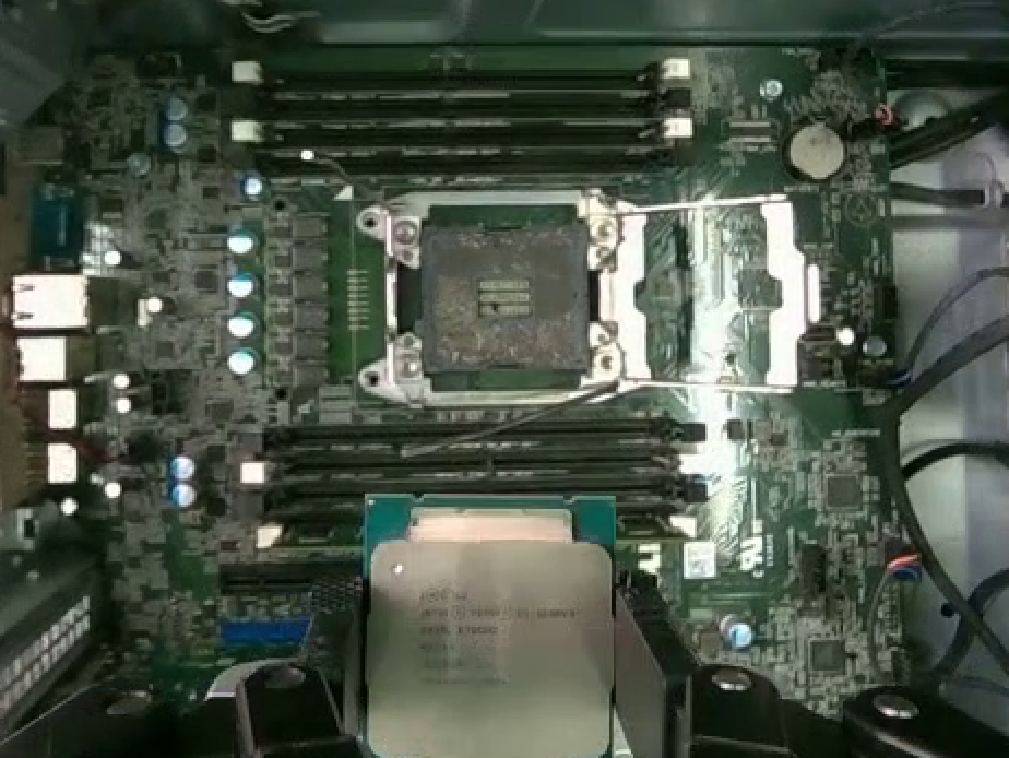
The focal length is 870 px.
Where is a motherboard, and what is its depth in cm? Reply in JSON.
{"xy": [813, 494], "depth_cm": 31.1}
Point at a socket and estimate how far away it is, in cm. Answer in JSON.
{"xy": [501, 300], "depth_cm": 30.7}
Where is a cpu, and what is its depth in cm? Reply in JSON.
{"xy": [488, 632], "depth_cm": 15.0}
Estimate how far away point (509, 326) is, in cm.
30.6
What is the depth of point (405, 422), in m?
0.305
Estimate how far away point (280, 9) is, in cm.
28.3
